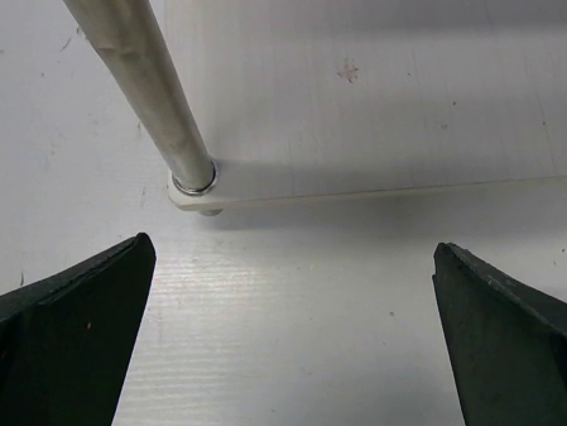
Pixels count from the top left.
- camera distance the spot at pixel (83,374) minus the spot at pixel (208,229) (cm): -28
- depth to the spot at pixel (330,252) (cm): 38
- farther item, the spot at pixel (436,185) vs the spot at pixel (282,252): spot at pixel (282,252)
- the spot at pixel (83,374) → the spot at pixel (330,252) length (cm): 29
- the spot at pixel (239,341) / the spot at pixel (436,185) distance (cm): 18
